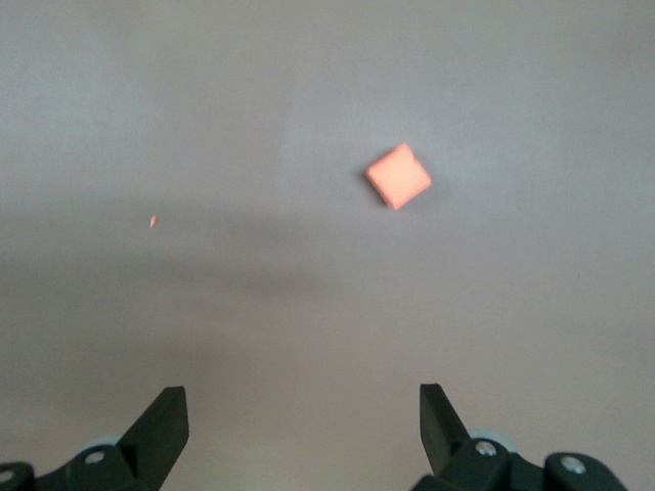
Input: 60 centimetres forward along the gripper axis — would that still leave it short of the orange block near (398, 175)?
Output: No.
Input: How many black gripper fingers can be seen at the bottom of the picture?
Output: Two black gripper fingers are visible.
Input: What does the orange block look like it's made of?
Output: Possibly foam or sponge
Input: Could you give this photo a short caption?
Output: Robot gripper facing an orange block
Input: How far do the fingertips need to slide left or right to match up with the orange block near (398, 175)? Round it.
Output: Right: 11 centimetres.
